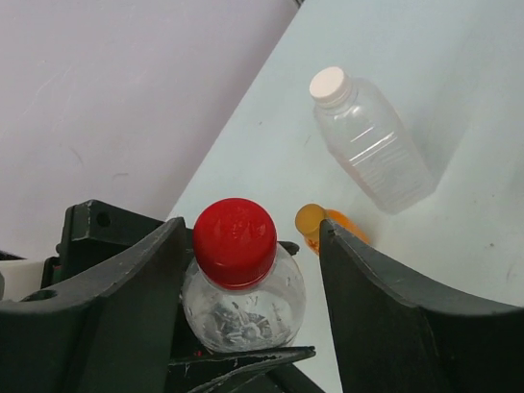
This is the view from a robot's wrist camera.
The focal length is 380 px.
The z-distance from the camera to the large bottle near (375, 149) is 40cm.
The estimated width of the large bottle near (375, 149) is 8cm.
